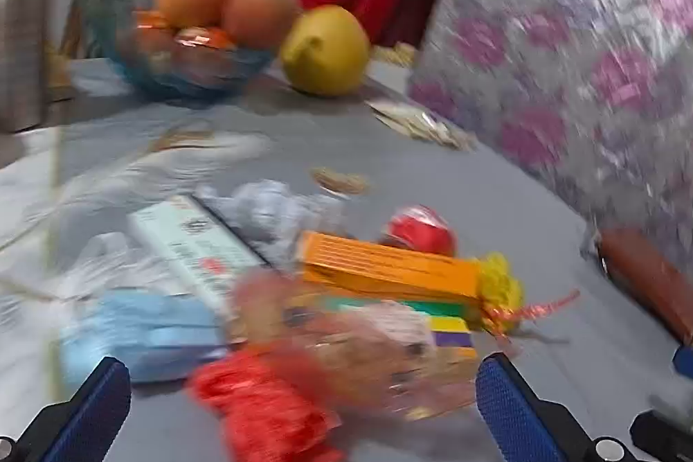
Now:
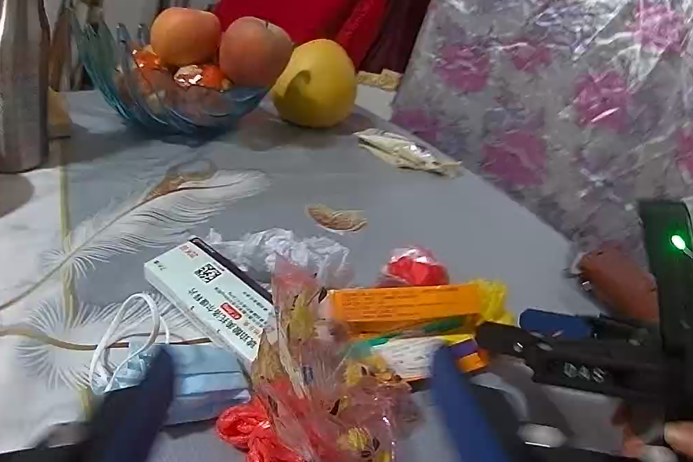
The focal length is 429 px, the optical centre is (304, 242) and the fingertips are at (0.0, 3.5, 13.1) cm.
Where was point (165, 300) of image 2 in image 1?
[146, 253]
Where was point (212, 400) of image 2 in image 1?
[184, 356]
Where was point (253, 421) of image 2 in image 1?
[233, 379]
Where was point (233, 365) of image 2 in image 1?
[210, 320]
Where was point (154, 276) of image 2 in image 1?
[137, 228]
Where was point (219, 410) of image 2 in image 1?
[191, 368]
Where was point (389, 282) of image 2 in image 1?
[387, 241]
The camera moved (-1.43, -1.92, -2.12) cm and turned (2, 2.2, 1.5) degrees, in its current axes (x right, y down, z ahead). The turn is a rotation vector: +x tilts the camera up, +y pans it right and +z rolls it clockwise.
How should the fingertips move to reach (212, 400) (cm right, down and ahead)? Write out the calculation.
Match in image 1: (184, 356)
Lens distortion: small
With the camera's turn undone = (184, 356) rotated by (-2, -2.2, -1.5) degrees = (168, 377)
Shift in x = 168 - 212 = -44 px
Pixels from centre = 168 - 304 = -136 px
Depth = (focal length * move right - pixels from centre * move ahead) / shift = (429 * (-1.43) - (-136) * (-2.12)) / (-44) = (-613.47 - 288.32) / (-44) = -901.79 / (-44) = 20.5 cm
Right of the camera ≈ -4.7 cm
Down from the camera ≈ 8.0 cm
Offset = (right, down, depth) - fingertips = (-4.7, 8.0, 20.5) - (0.0, 3.5, 13.1) = (-4.7, 4.5, 7.4) cm
Between the fingers? no
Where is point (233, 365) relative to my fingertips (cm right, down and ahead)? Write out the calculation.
Match in image 1: (210, 320)
Lens distortion: small
With the camera's turn undone = (210, 320) rotated by (-2, -2.2, -1.5) degrees = (194, 339)
Shift in x = 194 - 233 = -39 px
Pixels from centre = 194 - 304 = -110 px
Depth = (focal length * move right - pixels from centre * move ahead) / shift = (429 * (-1.43) - (-110) * (-2.12)) / (-39) = (-613.47 - 233.2) / (-39) = -846.67 / (-39) = 21.7 cm
Right of the camera ≈ -3.7 cm
Down from the camera ≈ 6.4 cm
Offset = (right, down, depth) - fingertips = (-3.7, 6.4, 21.7) - (0.0, 3.5, 13.1) = (-3.7, 2.9, 8.6) cm
Between the fingers? no
